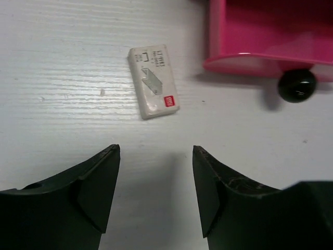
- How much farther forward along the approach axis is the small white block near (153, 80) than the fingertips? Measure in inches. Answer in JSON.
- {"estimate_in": 2.0}
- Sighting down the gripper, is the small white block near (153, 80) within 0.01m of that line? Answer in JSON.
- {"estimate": false}
